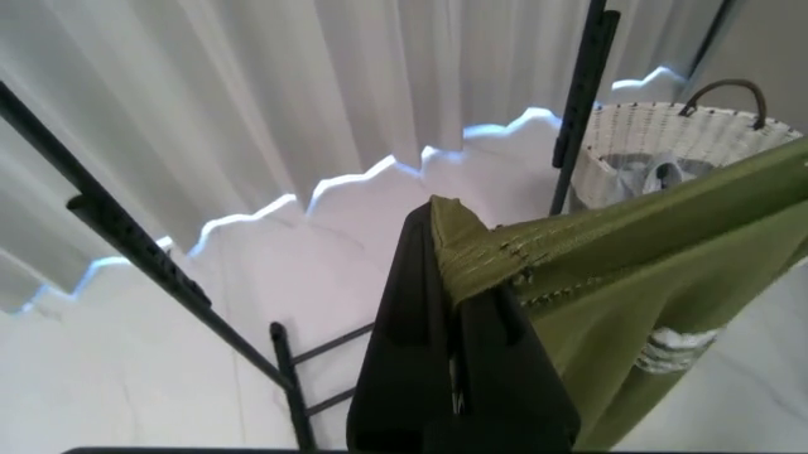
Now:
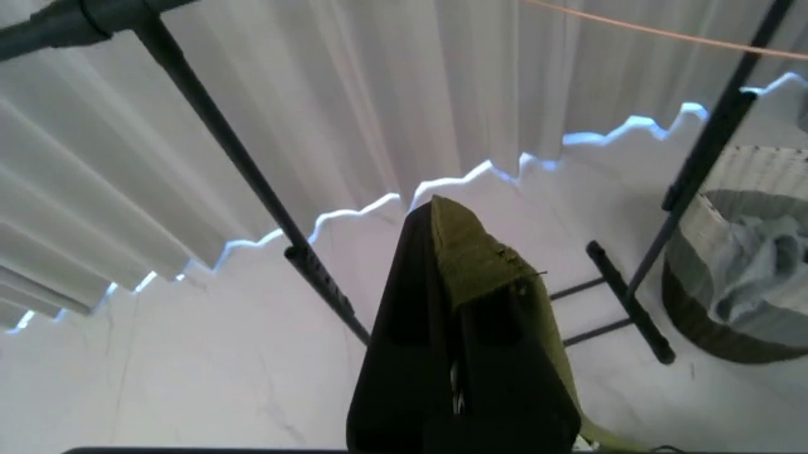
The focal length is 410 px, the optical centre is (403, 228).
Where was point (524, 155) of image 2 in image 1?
[427, 148]
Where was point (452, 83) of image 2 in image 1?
[338, 64]
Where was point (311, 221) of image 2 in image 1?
[196, 230]
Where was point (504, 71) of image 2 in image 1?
[391, 50]
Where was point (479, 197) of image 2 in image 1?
[384, 192]
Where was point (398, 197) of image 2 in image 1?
[294, 198]
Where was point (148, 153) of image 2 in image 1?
out of view
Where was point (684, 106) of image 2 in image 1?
hidden
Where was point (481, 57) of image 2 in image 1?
[366, 35]
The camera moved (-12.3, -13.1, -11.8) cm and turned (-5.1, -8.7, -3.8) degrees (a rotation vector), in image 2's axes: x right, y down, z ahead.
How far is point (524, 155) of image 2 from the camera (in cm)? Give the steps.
In image 1: (427, 148)
Lens distortion: small
Without the rotation = (427, 148) rotated by (5.1, 8.7, 3.8) degrees = (499, 111)
Disparity in y = 111 - 155 = -44 px
Pixels from centre = 111 - 228 = -117 px
Depth = (focal length * move down - pixels from centre * move ahead) / disparity = (410 * (-13.1) - (-117) * (-11.8)) / (-44) = (-5371 - 1380.6) / (-44) = -6751.6 / (-44) = 153.4 cm
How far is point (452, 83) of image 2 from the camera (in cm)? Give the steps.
In image 1: (338, 64)
Lens distortion: small
Without the rotation = (338, 64) rotated by (5.1, 8.7, 3.8) degrees = (412, 20)
Disparity in y = 20 - 83 = -63 px
Pixels from centre = 20 - 228 = -208 px
Depth = (focal length * move down - pixels from centre * move ahead) / disparity = (410 * (-13.1) - (-208) * (-11.8)) / (-63) = (-5371 - 2454.4) / (-63) = -7825.4 / (-63) = 124.2 cm
